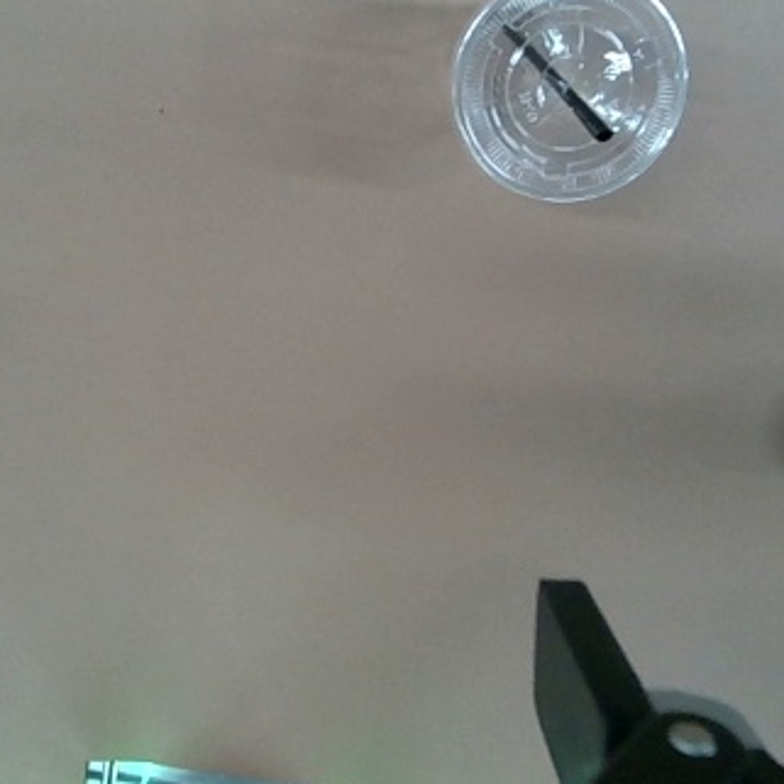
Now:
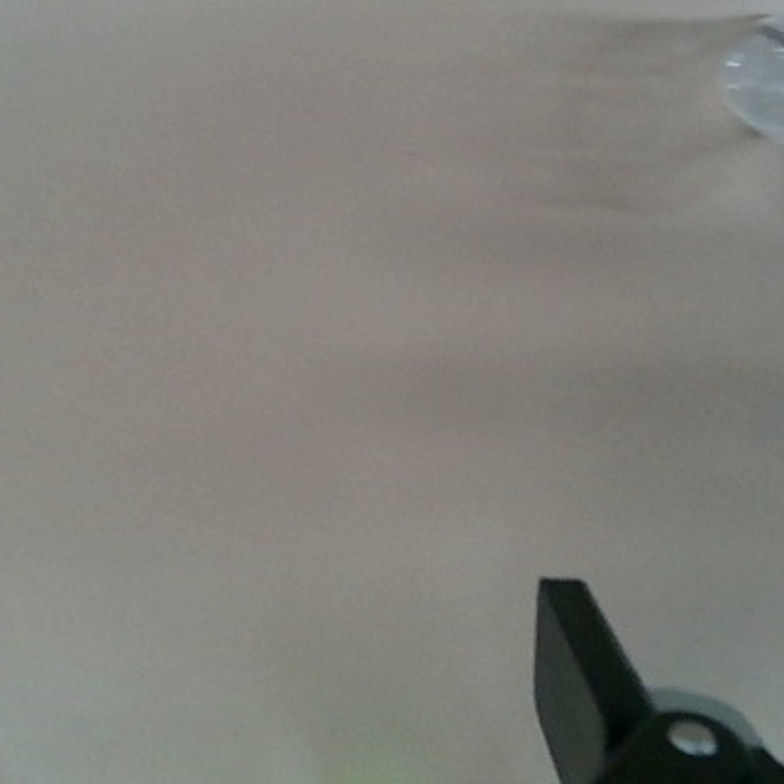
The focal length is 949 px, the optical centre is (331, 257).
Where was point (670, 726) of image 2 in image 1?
on the gripper
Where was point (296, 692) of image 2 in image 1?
[49, 627]
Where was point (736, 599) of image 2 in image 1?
[473, 572]
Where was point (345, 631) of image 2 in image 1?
[96, 571]
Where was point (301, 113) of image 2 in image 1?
[57, 64]
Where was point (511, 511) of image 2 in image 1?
[256, 467]
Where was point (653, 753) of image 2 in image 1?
on the gripper
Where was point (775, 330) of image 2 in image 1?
[511, 312]
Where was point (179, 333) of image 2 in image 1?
out of view
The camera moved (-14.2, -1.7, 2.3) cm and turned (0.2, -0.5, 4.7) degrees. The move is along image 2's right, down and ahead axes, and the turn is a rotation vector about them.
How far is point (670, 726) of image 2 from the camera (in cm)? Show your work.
In image 1: it moves with the camera, so can't triangulate
Depth by eye ≈ 10.7 cm
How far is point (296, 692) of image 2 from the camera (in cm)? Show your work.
In image 1: (49, 627)
Lens distortion: small
Corrected for the turn = (49, 627) rotated by (-0.2, 0.5, -4.7) degrees = (89, 651)
Shift in x = 89 − 296 = -207 px
Pixels from centre = 89 − 331 = -242 px
Depth = (focal length × move right − pixels from centre × move ahead) / shift = (949 × (-14.2) − (-242) × 2.3) / (-207) = (-13475.8 − (-556.6)) / (-207) = -12919.2 / (-207) = 62.4 cm
